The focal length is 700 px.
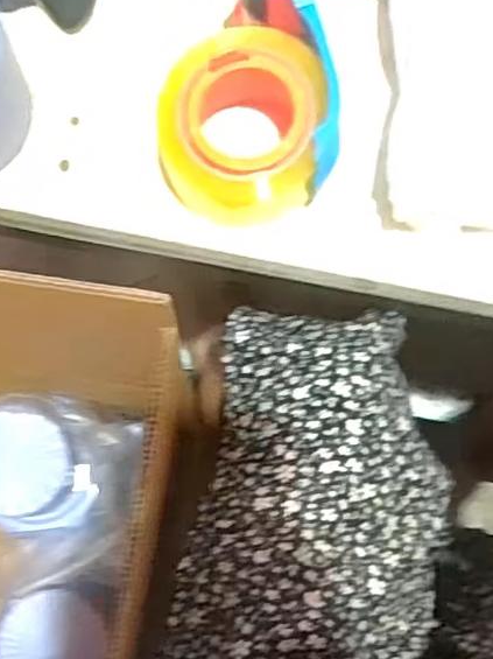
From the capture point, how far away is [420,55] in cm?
47.9

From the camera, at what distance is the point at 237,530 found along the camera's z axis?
42.9 centimetres

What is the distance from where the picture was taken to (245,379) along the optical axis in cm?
50.1

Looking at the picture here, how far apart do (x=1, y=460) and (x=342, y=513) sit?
1.112ft

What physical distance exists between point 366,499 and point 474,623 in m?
0.149

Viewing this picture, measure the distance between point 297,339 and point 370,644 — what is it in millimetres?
204

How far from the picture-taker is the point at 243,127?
491 millimetres

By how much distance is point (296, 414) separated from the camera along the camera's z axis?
45.2cm

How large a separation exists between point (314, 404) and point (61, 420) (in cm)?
28.1

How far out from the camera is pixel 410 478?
1.515 ft

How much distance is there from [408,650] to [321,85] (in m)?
0.351

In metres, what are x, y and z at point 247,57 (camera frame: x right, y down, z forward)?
(-0.001, -0.159, 0.454)

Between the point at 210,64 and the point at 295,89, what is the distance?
0.173 ft

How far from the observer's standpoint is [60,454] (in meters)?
0.621

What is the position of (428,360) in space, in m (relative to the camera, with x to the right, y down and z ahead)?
(0.260, 0.052, 1.035)

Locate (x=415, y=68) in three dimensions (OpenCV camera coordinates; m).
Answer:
(0.104, -0.159, 0.480)

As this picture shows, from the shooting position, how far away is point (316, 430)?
1.452 ft

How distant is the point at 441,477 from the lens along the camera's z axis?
490 millimetres
